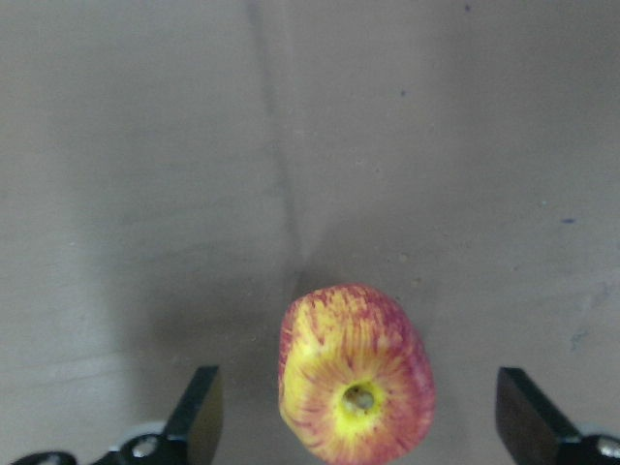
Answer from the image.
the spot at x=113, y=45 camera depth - 8 in
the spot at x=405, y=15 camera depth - 8 in
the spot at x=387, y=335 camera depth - 6 in
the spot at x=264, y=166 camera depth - 8 in
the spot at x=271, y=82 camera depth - 8 in
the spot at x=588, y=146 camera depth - 8 in
